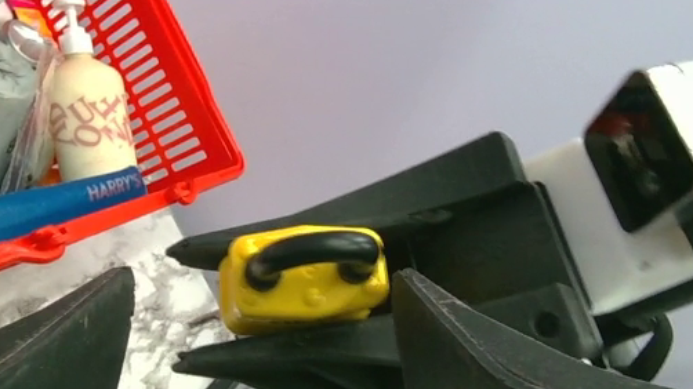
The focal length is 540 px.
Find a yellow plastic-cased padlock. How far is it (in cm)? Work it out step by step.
Location: (305, 284)
Edges: (220, 289), (385, 264)
Size in pixels = sqrt((385 - 220)^2 + (289 - 264)^2) = 167 px
True size: about 5.0 cm
Distance from the camera = focal length * true size / size in pixels = 540 * 5.0 / 167 = 16.2 cm
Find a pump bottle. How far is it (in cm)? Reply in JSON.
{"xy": [91, 133], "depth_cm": 52.3}
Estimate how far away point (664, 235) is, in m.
0.169
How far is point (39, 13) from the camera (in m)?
0.592
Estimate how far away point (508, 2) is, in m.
0.686
